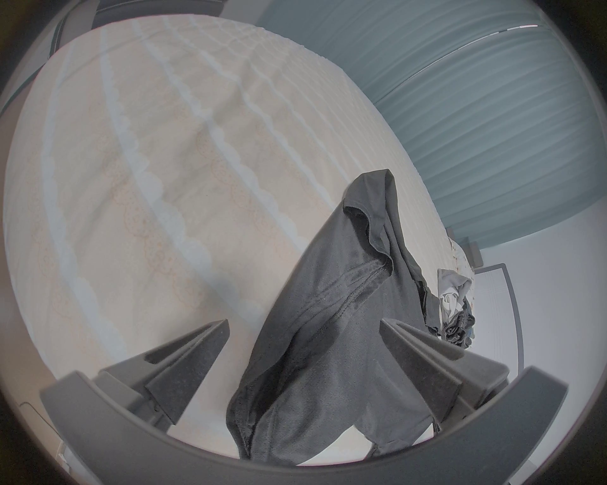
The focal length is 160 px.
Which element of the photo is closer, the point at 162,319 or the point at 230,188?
the point at 162,319

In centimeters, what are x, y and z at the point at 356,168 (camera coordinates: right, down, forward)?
(9.8, -13.5, 27.7)

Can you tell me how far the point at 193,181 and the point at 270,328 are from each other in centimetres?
12.4

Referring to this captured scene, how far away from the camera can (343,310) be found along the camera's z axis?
0.15 m

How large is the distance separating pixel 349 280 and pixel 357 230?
0.235 feet

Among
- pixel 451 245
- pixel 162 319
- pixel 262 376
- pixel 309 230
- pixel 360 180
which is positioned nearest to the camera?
pixel 162 319

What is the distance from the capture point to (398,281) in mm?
242

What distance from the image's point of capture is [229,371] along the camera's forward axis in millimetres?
87

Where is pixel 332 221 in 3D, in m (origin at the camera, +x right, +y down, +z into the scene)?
(0.034, -0.024, 0.185)

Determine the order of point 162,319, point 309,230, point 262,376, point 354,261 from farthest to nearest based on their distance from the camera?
1. point 354,261
2. point 309,230
3. point 262,376
4. point 162,319

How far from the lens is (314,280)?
0.14 m

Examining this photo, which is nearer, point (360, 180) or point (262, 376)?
point (262, 376)

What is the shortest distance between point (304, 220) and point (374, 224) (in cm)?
11.8

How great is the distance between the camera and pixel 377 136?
1.628 feet

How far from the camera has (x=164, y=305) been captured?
77mm

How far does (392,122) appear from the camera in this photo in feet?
3.49

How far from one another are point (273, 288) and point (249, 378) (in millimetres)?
69

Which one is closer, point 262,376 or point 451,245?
point 262,376

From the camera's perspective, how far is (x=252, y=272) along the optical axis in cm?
11.9

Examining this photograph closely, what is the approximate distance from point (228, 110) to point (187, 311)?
19.8 centimetres

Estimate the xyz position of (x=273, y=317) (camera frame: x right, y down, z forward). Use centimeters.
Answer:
(-2.2, 5.6, 11.5)

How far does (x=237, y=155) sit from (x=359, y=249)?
174 mm

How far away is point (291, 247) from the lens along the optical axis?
0.15 m
